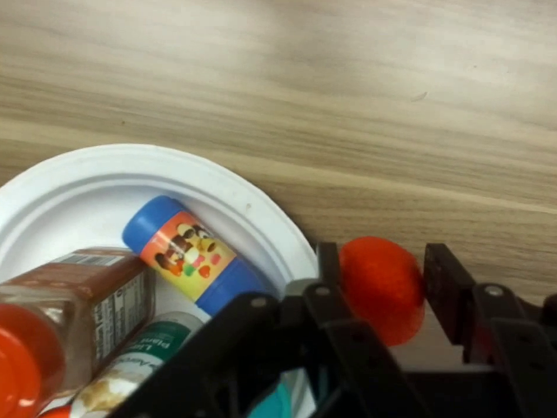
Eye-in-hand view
### In a list sorted by decreasing x-coordinate, would an object exactly at the image centre come before or after the white plate at (61, 210)?
before

### A person stands in front of the camera, facing it. Which of their hands, right or left, is farther from the white plate at (61, 210)?
left

